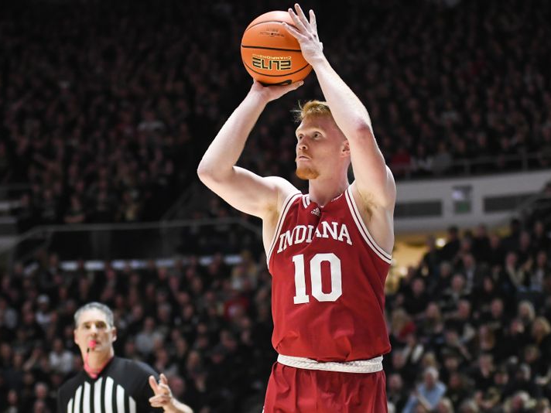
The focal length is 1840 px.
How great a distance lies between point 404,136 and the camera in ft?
109

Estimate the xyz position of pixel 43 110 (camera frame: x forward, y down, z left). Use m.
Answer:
(39.51, -2.06, 4.99)

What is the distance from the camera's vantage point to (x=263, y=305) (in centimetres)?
2503

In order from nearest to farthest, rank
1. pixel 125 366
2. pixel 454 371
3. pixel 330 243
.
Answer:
pixel 330 243
pixel 125 366
pixel 454 371

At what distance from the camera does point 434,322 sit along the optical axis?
74.7 ft

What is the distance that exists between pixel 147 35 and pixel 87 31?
1850mm

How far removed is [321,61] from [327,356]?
1235 mm

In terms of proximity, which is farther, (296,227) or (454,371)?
(454,371)

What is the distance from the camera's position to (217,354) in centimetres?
2365

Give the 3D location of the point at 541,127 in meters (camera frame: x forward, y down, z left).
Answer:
(31.19, -1.33, -4.52)

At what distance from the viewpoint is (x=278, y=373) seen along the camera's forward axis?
7945 mm

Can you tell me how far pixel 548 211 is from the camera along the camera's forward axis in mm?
26125

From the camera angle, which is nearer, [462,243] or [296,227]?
[296,227]

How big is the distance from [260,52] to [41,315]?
19833mm

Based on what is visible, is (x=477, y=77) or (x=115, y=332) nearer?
(x=115, y=332)

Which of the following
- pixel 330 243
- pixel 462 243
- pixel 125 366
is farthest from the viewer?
pixel 462 243

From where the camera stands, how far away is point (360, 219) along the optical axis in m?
7.83

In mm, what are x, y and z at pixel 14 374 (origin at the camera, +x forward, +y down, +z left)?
(24892, 2284, 3544)

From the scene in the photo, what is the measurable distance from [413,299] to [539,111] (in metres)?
9.25

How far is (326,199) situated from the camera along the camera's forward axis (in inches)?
325

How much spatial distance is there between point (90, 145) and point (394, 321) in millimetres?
15116

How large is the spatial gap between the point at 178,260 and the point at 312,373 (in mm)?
20710

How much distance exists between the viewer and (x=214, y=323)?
25366 millimetres
